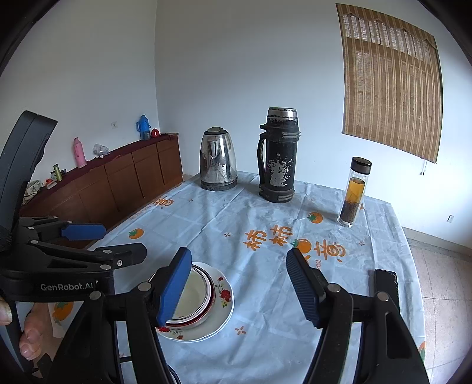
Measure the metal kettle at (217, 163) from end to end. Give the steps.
Actual size ≈ 26.1 cm
Edge pixels: (215, 126), (219, 190)
Size in the image = √((219 − 215)² + (190 − 126)²) = 64 px
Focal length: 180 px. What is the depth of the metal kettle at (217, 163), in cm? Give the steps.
Depth = focal length × actual size ÷ size in the image = 180 × 26.1 ÷ 64 = 73.4 cm
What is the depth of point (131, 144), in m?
2.169
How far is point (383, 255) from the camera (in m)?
0.384
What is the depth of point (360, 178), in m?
0.437
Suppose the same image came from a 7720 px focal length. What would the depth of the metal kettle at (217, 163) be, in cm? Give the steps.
Depth = focal length × actual size ÷ size in the image = 7720 × 26.1 ÷ 64 = 3148.3 cm
